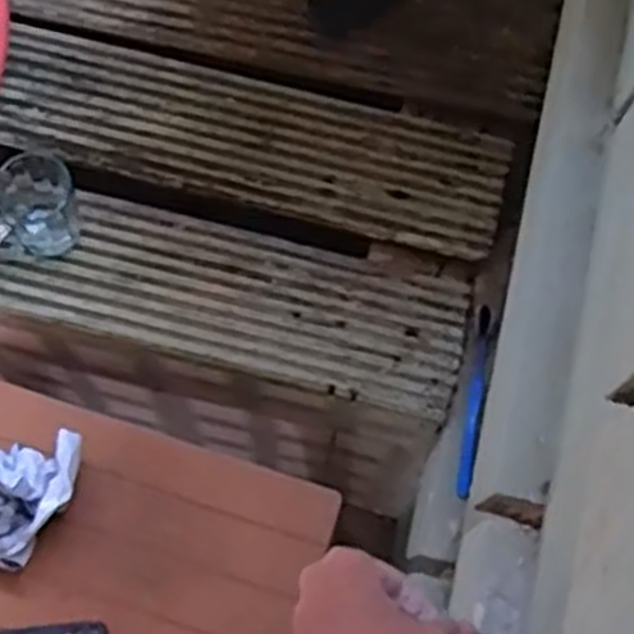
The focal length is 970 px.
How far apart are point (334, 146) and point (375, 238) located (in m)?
0.11

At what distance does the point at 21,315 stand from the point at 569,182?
0.54 meters

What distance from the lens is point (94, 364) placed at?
1017 mm

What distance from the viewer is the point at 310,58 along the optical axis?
1.03 m

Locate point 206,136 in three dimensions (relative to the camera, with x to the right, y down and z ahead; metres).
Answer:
(-0.116, -0.188, 1.014)

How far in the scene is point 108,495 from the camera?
953 mm

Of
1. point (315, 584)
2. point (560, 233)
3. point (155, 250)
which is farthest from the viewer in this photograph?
point (155, 250)

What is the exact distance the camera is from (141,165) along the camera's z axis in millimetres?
997

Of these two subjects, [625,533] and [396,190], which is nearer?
[625,533]

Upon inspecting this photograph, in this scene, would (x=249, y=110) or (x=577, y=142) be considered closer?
(x=577, y=142)

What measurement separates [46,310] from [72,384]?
0.23 meters

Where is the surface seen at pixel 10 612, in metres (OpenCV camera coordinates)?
(-0.290, 0.280, 0.905)

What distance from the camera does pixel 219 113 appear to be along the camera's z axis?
1.03m

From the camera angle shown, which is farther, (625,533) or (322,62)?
(322,62)

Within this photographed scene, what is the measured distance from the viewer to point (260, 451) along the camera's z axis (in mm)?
1186

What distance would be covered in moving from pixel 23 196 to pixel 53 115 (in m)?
0.10

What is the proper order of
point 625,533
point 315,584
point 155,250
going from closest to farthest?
point 625,533 < point 315,584 < point 155,250

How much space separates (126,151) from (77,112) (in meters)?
0.07

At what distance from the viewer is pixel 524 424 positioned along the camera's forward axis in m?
0.65

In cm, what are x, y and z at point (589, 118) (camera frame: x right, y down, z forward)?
(19.4, -14.2, 70.7)

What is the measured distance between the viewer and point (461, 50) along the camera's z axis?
102.9 centimetres

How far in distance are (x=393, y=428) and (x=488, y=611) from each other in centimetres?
38.8

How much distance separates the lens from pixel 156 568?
929mm
